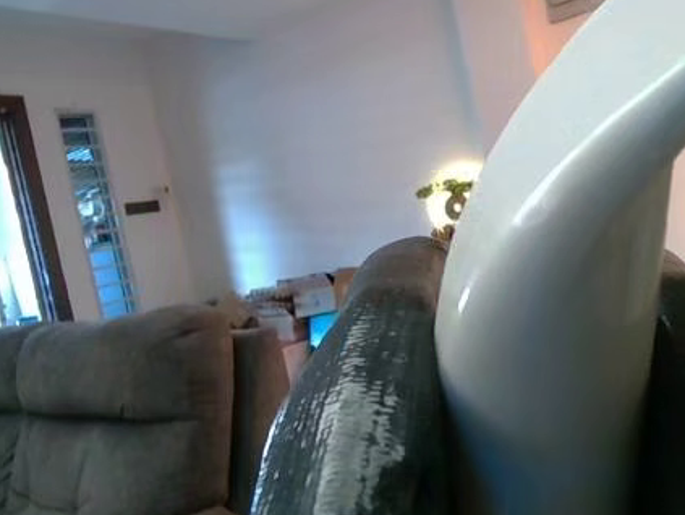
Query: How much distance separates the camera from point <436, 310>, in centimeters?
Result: 6.3 centimeters
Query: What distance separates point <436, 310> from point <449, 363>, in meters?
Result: 0.006 meters
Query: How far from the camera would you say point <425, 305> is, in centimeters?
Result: 6.6 centimeters
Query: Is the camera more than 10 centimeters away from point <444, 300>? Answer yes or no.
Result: no
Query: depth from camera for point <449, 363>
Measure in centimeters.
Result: 5.9 centimeters
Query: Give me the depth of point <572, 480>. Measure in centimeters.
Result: 6.0 centimeters
